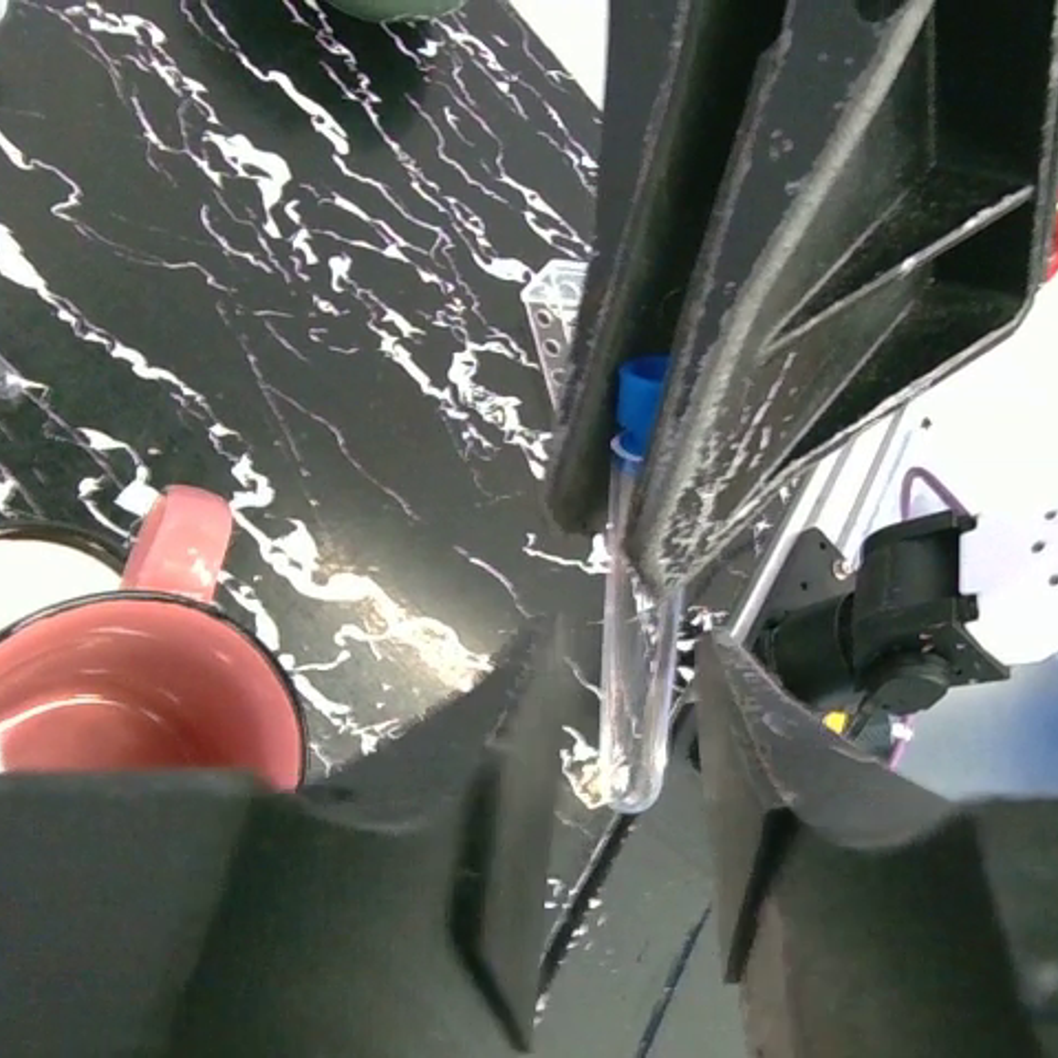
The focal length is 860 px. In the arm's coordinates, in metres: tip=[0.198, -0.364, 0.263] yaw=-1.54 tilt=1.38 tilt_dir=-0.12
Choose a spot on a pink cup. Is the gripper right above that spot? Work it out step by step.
Pink cup: at (139, 677)
Going straight down, the gripper lands at: (633, 648)
Error right in the picture ≈ -0.056 m
Error up in the picture ≈ 0.025 m (as if seen from straight overhead; perspective puts the point's pixel below the landing spot)
Picture right, in the arm's axes = (cos(yaw), sin(yaw)) = (cos(-1.54), sin(-1.54)) = (0.031, -1.000)
Picture up, in the arm's axes = (-sin(yaw), cos(yaw)) = (1.000, 0.031)
Move = error right × picture right + error up × picture up = -0.056 × (0.031, -1.000) + 0.025 × (1.000, 0.031) = (0.023, 0.057) m
Target = tip + move = (0.198, -0.364) + (0.023, 0.057) = (0.221, -0.307) m
Length of the move = √(0.023² + 0.057²) = 0.061 m
Lined up (within 0.02 m)? 0.061 ≥ 0.02, so no
